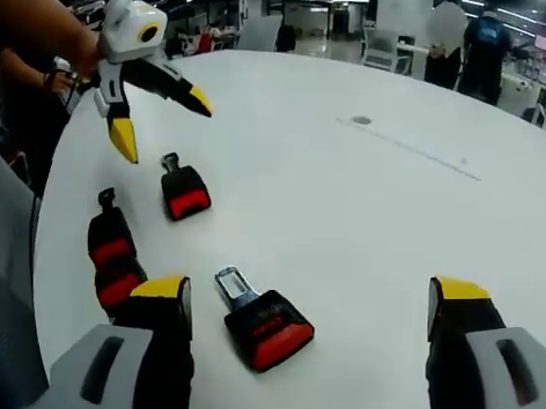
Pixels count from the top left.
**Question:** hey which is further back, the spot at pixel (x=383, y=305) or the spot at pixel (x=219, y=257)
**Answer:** The spot at pixel (x=219, y=257).

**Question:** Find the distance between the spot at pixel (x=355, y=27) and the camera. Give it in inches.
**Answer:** 178.6 inches.

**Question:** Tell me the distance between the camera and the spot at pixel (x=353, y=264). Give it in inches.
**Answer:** 8.5 inches.

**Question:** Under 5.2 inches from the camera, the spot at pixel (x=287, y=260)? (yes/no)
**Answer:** No.

